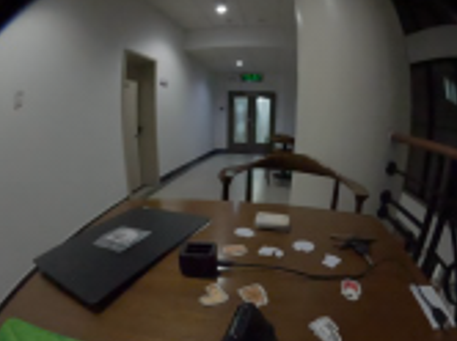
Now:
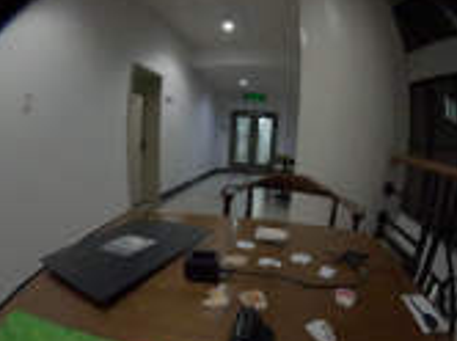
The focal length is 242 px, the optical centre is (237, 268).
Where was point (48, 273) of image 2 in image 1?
[40, 275]
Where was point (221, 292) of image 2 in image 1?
[219, 288]
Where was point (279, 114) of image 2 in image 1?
[277, 93]
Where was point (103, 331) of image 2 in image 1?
[97, 337]
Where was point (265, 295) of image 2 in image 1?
[266, 290]
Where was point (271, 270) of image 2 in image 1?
[272, 261]
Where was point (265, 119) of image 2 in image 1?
[263, 99]
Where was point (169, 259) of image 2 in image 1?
[163, 253]
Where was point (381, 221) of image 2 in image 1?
[384, 201]
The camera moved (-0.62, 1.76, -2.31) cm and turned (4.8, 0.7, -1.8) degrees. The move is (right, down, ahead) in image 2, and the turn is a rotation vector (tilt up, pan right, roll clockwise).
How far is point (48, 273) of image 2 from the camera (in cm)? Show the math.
Same point in image 1: (40, 275)
Lens distortion: too large to triangulate
Depth: about 33.7 cm
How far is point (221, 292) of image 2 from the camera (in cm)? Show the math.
Same point in image 1: (219, 288)
Lens distortion: small
Without the rotation = (219, 288) rotated by (-4.8, -0.7, 1.8) degrees = (215, 308)
Shift in y = 308 - 292 = 16 px
Pixels from centre = 308 - 268 = 40 px
Depth = (focal length * move down - pixels from centre * move ahead) / shift = (242 * 1.76 - 40 * (-2.31)) / 16 = (425.92 - (-92.4)) / 16 = 518.32 / 16 = 32.4 cm
